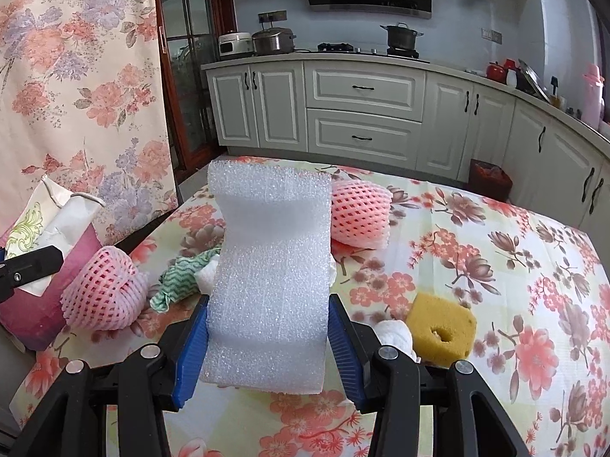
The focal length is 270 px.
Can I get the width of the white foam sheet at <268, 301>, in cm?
4.9 cm
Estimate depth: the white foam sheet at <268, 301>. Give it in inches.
4.2 in
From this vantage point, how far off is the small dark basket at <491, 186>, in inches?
41.4 in
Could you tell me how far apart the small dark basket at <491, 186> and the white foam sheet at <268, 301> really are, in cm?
156.5 cm
